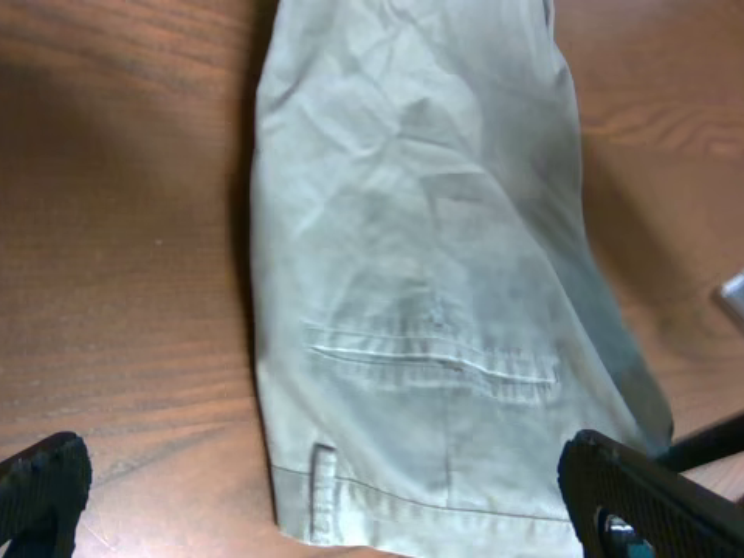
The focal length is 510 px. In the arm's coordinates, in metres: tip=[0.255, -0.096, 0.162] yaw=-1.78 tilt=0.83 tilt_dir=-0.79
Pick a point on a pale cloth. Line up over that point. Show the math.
Pale cloth: pixel (450, 354)
Going straight down, the gripper lands at: (136, 413)
Gap right in the image: about 0.184 m
Gap up in the image: about 0.034 m
Image right, in the arm's axes = (cos(yaw), sin(yaw)) = (cos(-1.78), sin(-1.78)) = (-0.208, -0.978)
Image up, in the arm's axes = (-sin(yaw), cos(yaw)) = (0.978, -0.208)
Move = gap right * image right + gap up * image up = 0.184 * (-0.208, -0.978) + 0.034 * (0.978, -0.208) = (-0.005, -0.187) m
Goal = tip + move = (0.255, -0.096) + (-0.005, -0.187) = (0.250, -0.283) m
Distance to move = sqrt((-0.005)^2 + (-0.187)^2) = 0.187 m
Lined up to begin with (within 0.02 m)? 0.187 >= 0.02, so no
